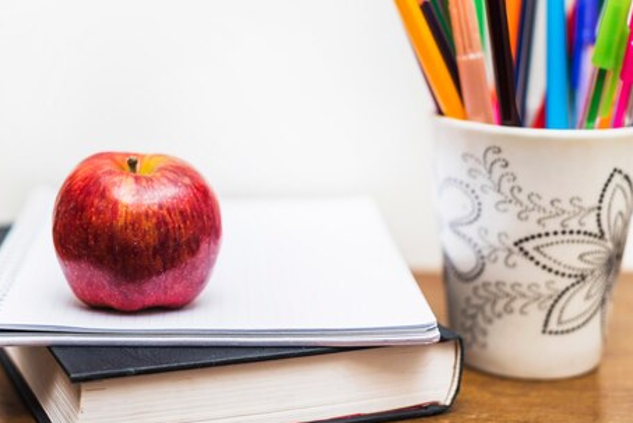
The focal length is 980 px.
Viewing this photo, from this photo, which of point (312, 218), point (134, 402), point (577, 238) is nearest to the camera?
point (134, 402)

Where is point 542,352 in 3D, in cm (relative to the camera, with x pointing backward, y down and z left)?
(-64, 9, -14)

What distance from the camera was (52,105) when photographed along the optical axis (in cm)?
79

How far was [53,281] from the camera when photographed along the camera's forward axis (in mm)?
608

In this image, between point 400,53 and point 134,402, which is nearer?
point 134,402

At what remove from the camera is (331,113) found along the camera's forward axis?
810 mm

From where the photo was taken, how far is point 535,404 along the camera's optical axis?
60cm

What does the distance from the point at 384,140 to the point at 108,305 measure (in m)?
0.33

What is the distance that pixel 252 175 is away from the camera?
2.70ft

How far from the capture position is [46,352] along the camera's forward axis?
55 centimetres

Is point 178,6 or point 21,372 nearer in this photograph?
point 21,372

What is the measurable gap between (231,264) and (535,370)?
0.21 meters

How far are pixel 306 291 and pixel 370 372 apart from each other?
7cm

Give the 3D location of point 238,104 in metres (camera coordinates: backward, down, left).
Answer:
(-0.80, -0.09, 0.06)

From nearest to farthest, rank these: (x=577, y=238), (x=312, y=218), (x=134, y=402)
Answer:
(x=134, y=402), (x=577, y=238), (x=312, y=218)

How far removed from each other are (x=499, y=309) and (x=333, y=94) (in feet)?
0.84

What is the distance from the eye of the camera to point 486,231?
0.62 meters

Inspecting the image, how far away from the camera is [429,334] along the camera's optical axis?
21.7 inches

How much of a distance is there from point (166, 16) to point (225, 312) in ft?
1.01

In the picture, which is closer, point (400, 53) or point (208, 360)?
point (208, 360)

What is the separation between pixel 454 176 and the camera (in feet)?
2.05

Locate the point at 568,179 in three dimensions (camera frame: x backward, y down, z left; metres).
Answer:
(-0.59, -0.02, -0.15)

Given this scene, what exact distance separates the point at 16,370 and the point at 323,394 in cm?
20
